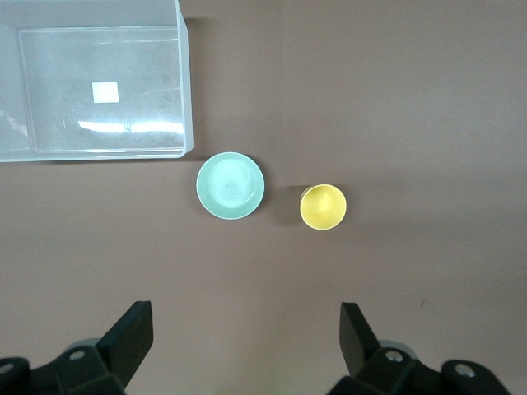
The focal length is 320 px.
Question: Could you tell me whether the yellow cup would fit into a gap 3.6 centimetres wide? True or false?
Answer: False

Question: How far does the yellow cup lie from the point of view of this shot? [cm] Reply in plain English.
Answer: Roughly 59.7 centimetres from the viewpoint.

Question: Between the mint-green bowl at 229,184 and the box at 95,70, what's the distance? [cm] Reply in plain English.
Answer: Roughly 31.2 centimetres in a straight line.

